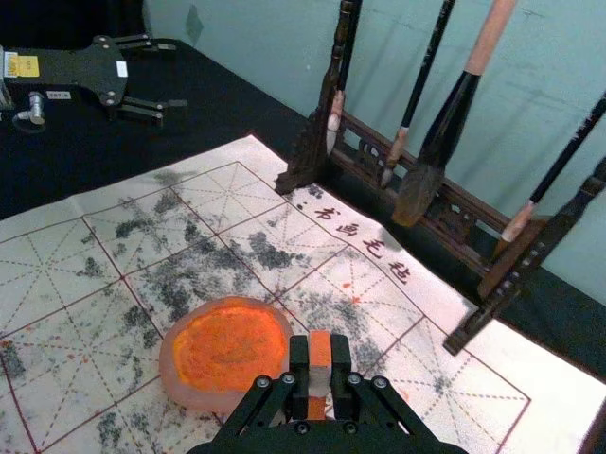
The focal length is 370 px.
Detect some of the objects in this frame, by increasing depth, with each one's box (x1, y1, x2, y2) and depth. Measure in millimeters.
- calligraphy brush: [493, 92, 606, 259]; 265 mm
- orange paint dish: [160, 296, 293, 413]; 271 mm
- calligraphy brush: [392, 0, 516, 227]; 305 mm
- dark wooden brush rack: [276, 0, 572, 355]; 324 mm
- white calligraphy felt mat: [0, 136, 606, 454]; 326 mm
- calligraphy brush: [326, 0, 363, 155]; 380 mm

